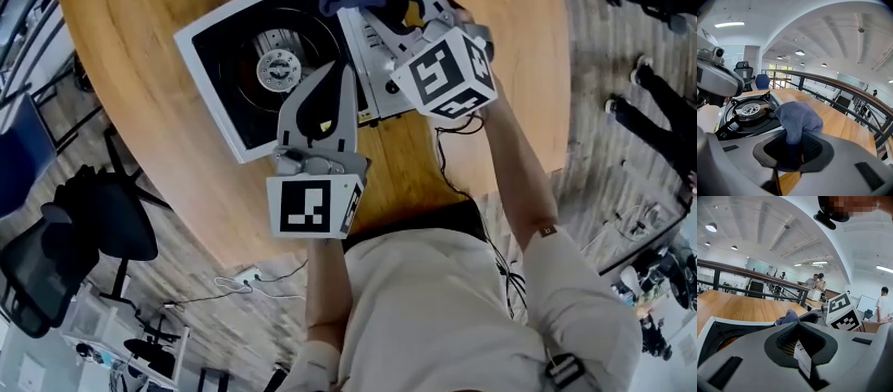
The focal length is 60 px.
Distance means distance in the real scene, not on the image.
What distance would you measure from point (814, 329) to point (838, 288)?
4568mm

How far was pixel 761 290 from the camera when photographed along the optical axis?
5.008 metres

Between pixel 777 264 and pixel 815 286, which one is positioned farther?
pixel 777 264

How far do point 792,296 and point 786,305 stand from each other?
1.015 metres

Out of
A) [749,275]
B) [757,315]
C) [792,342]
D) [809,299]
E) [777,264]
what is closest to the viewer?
[792,342]

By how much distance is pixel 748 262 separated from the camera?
4.523 metres

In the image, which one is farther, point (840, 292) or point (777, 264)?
point (777, 264)

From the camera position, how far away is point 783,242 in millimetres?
3406

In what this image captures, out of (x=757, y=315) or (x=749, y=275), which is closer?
(x=757, y=315)

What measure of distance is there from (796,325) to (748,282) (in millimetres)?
5357

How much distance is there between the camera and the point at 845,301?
4.24 inches

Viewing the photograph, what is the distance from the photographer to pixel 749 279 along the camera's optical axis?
3905 mm

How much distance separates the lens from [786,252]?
14.775 ft

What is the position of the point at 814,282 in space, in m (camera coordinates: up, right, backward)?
(0.414, 0.718, -2.103)

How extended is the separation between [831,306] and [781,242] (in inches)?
202.38

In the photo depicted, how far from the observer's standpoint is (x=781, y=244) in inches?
146.85

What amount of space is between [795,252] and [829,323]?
5.239 meters

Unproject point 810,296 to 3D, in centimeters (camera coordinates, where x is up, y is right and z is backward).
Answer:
(-6.3, 36.7, -141.0)

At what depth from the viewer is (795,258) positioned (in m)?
5.201

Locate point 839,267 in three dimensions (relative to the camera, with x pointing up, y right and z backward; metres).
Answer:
(0.957, 1.618, -1.755)

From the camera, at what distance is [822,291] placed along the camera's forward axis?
1872 mm

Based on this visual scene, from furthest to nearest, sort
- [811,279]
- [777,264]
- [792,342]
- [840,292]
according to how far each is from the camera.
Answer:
1. [777,264]
2. [840,292]
3. [811,279]
4. [792,342]

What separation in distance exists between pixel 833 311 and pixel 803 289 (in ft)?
2.832
